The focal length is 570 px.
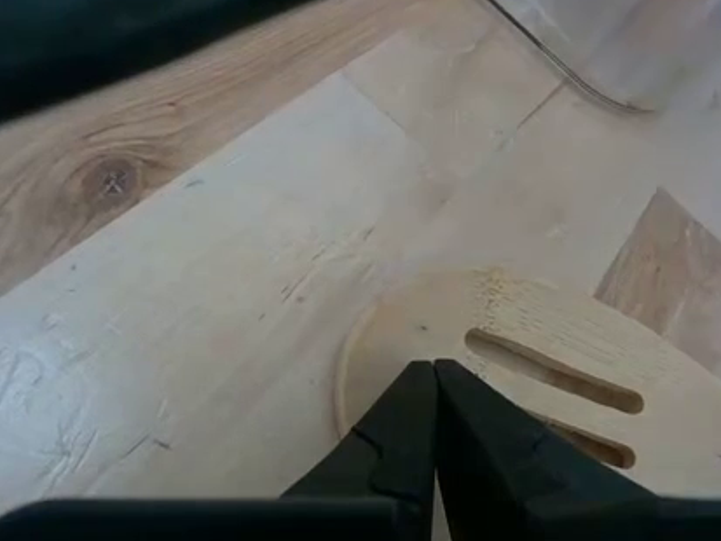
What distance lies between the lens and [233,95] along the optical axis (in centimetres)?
11.0

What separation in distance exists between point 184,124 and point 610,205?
95 millimetres

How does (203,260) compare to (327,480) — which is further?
(203,260)

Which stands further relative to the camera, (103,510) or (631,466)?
(631,466)

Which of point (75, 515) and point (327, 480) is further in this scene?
point (327, 480)

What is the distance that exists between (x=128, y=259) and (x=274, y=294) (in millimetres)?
25

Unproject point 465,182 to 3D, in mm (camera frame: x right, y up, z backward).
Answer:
(22, 19, -120)

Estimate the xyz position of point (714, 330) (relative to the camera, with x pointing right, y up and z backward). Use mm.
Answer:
(82, -14, -126)

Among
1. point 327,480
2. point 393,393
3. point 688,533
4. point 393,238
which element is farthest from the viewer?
point 393,238

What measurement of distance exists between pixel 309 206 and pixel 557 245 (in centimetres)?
5.5

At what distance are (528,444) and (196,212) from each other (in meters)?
0.07

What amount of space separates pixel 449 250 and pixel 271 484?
0.179 feet

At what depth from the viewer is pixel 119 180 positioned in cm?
9.9

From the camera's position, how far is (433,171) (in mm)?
118

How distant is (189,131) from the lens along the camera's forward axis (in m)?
0.10

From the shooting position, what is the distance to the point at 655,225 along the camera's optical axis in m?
0.13

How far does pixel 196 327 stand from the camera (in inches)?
3.67

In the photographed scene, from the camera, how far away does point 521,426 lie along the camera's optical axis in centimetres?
7.5

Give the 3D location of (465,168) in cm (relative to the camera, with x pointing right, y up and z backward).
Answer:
(2.3, 2.2, -12.1)

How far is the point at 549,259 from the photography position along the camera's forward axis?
119 millimetres

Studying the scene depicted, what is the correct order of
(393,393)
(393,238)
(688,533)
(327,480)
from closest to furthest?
(688,533) < (327,480) < (393,393) < (393,238)

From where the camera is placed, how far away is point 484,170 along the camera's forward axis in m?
0.12
